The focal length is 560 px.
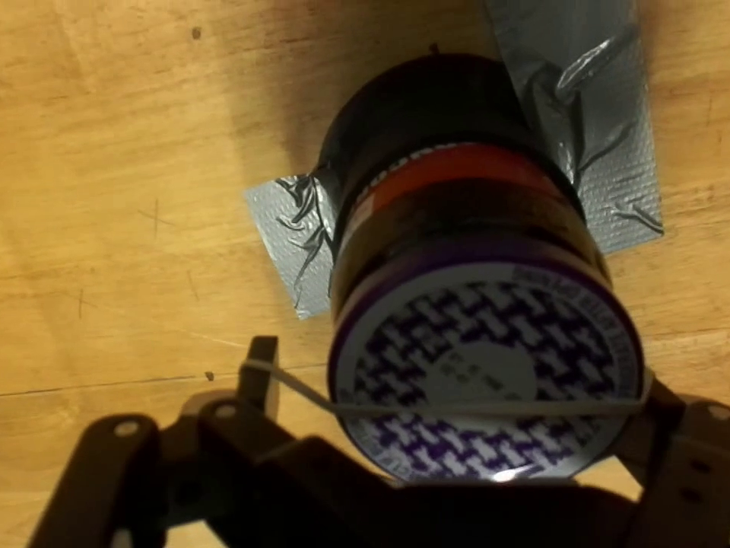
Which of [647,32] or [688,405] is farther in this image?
[647,32]

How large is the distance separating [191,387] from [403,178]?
0.202 meters

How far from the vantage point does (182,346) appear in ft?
0.952

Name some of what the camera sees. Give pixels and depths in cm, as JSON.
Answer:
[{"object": "elastic", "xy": [480, 411], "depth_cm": 13.0}]

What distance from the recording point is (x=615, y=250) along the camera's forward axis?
250mm

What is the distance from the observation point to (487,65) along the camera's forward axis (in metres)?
0.215

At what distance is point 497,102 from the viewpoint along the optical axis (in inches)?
8.22

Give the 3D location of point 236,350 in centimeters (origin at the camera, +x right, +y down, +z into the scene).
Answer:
(-6.8, 4.0, 29.0)

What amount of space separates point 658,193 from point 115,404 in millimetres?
295

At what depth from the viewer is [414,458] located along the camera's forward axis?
137 millimetres

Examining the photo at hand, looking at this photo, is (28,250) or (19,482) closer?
(28,250)

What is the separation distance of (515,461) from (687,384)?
0.622 feet

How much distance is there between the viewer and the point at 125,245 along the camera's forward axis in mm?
262

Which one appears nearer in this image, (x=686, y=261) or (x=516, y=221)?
(x=516, y=221)

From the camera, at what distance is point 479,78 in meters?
0.210

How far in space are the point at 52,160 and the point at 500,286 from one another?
0.711 ft

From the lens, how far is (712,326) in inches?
10.58

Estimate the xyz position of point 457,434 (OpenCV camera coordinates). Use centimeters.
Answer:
(2.2, 3.8, 13.4)
